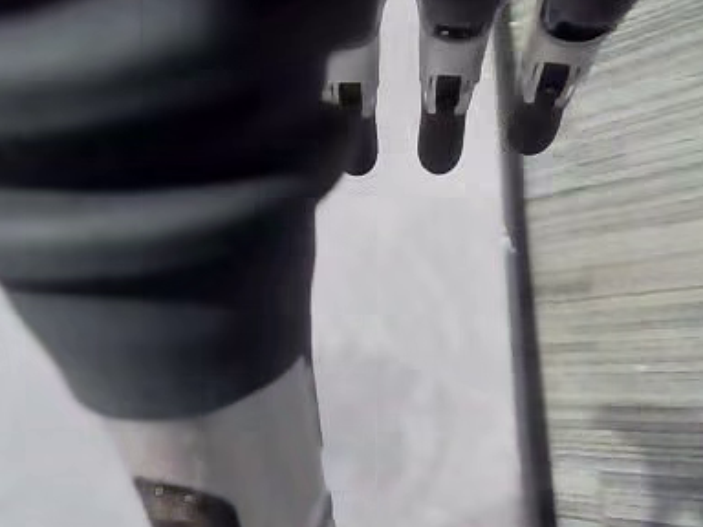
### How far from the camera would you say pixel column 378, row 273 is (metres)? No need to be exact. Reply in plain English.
The camera is separated from pixel column 378, row 273 by 0.45 m.

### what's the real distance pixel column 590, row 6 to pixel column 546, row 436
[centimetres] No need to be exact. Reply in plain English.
The distance of pixel column 590, row 6 from pixel column 546, row 436 is about 63 cm.

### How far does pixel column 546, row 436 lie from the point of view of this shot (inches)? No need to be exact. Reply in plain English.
Pixel column 546, row 436 lies at roughly 25 in from the camera.

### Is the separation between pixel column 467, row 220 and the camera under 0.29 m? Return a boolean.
False

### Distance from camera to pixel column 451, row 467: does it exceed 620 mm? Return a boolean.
False

